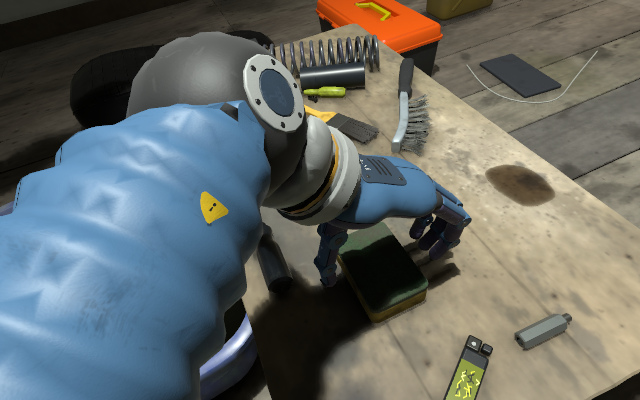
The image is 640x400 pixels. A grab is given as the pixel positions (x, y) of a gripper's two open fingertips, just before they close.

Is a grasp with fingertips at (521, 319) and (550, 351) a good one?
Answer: Yes

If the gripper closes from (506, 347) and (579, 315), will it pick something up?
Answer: Yes

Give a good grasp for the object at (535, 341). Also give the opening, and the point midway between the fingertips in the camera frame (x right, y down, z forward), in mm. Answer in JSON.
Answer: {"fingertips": [[527, 312], [560, 349]], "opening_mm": 39, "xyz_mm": [210, 123, 338]}

